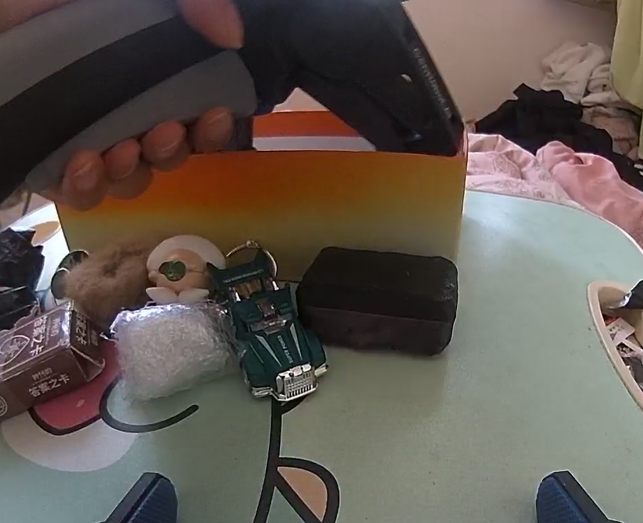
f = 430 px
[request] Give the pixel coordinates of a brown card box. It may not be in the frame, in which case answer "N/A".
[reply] column 36, row 366
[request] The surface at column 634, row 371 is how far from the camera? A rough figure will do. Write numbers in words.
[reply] fifteen centimetres
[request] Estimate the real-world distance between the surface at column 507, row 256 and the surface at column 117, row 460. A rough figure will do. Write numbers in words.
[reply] twenty-two centimetres
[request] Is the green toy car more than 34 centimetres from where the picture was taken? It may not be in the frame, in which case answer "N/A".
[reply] no
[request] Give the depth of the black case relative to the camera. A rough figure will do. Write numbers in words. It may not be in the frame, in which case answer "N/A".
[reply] sixteen centimetres
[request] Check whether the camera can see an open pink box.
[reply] no
